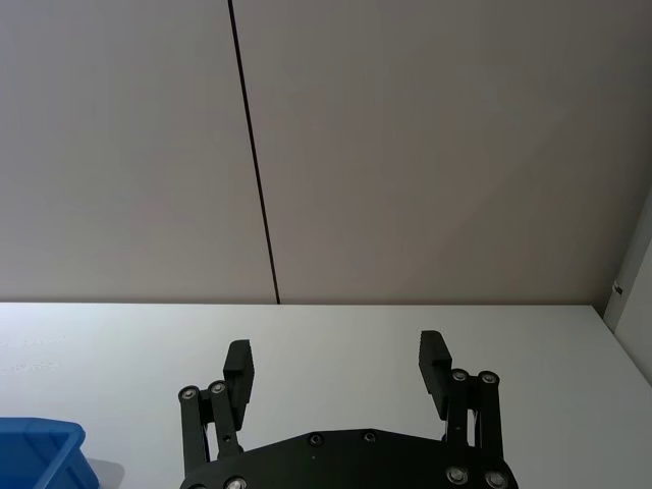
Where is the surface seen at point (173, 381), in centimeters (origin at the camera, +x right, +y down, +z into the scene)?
(-17.5, 16.0, 46.7)

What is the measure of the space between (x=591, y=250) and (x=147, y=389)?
1.815 feet

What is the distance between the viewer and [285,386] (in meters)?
0.45

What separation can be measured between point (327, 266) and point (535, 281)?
271mm

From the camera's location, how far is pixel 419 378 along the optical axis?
44.7cm

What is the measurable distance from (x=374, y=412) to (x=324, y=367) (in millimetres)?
82

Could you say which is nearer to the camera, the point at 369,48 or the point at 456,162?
the point at 369,48

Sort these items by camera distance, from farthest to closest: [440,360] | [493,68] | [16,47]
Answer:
1. [16,47]
2. [493,68]
3. [440,360]

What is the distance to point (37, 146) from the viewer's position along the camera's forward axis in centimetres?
49.3

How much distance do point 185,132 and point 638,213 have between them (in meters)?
0.53

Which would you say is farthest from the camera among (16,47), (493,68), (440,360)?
(16,47)

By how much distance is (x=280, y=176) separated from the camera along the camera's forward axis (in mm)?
480

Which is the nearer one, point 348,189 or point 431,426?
point 431,426

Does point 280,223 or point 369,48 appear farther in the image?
point 280,223

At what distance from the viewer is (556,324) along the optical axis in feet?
1.64

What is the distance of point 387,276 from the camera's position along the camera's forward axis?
1.763 feet

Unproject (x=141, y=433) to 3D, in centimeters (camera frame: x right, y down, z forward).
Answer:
(-18.8, 19.5, 41.1)

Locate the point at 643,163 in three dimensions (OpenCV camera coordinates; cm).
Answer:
(34.0, -8.7, 42.3)

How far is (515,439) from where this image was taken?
37.7 centimetres

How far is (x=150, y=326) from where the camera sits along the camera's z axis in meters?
0.55

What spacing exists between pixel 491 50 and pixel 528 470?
1.279 feet

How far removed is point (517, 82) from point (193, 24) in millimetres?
331

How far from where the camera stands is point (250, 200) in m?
0.50
